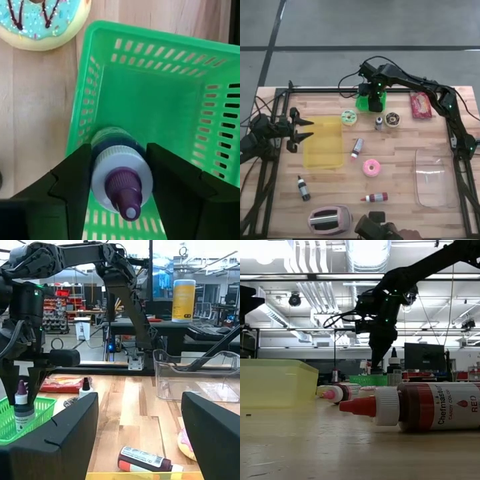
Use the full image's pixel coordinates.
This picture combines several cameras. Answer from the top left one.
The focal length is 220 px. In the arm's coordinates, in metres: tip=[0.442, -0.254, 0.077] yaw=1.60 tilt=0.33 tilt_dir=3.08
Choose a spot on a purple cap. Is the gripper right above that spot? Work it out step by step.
Purple cap: pixel (125, 188)
Going straight down, the gripper lands at: (123, 154)
Error right in the picture ≈ -0.003 m
Error up in the picture ≈ -0.007 m
Picture right, in the arm's axes = (cos(yaw), sin(yaw)) = (cos(1.60), sin(1.60)) = (-0.029, 1.000)
Picture up, in the arm's axes = (-sin(yaw), cos(yaw)) = (-1.000, -0.029)
Move = error right * picture right + error up * picture up = -0.003 * (-0.029, 1.000) + (-0.007) * (-1.000, -0.029) = (0.007, -0.003) m
Goal = tip + move = (0.442, -0.254) + (0.007, -0.003) = (0.449, -0.257) m
Length of the move = sqrt(0.007^2 + (-0.003)^2) = 0.008 m
Lined up (within 0.02 m)? 0.008 < 0.02, so yes
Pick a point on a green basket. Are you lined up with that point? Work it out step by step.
Green basket: pixel (171, 100)
Going straight down, the gripper lands at: (123, 154)
Error right in the picture ≈ 0.051 m
Error up in the picture ≈ 0.032 m
Picture right, in the arm's axes = (cos(yaw), sin(yaw)) = (cos(1.60), sin(1.60)) = (-0.029, 1.000)
Picture up, in the arm's axes = (-sin(yaw), cos(yaw)) = (-1.000, -0.029)
Move = error right * picture right + error up * picture up = 0.051 * (-0.029, 1.000) + 0.032 * (-1.000, -0.029) = (-0.033, 0.050) m
Goal = tip + move = (0.442, -0.254) + (-0.033, 0.050) = (0.409, -0.204) m
Length of the move = sqrt((-0.033)^2 + 0.050^2) = 0.060 m
Lined up (within 0.02 m)? 0.060 >= 0.02, so no
